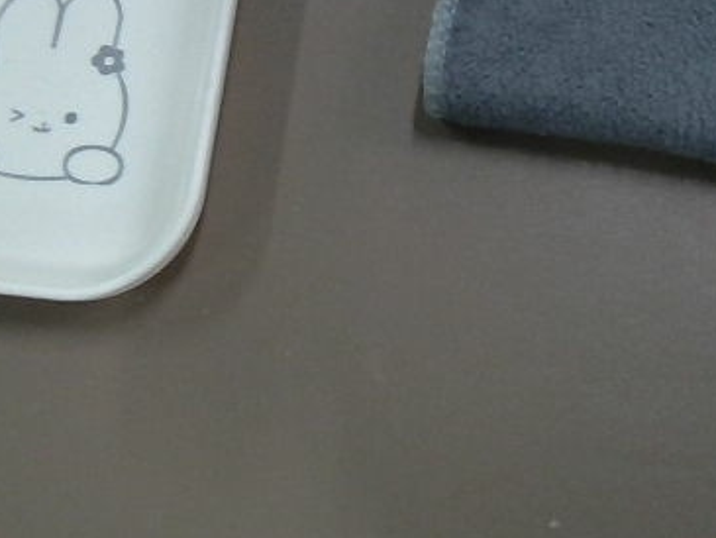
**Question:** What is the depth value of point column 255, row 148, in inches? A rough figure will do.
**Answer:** That's 10 in.

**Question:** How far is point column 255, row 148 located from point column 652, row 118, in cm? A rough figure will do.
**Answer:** Approximately 11 cm.

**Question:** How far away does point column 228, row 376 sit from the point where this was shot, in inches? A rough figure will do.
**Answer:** It's roughly 10 in from the lens.

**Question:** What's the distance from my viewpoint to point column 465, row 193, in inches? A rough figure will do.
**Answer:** I'd say 10 in.

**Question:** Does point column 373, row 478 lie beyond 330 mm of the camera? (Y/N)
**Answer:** N

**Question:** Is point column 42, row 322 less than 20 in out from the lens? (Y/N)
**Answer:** Y

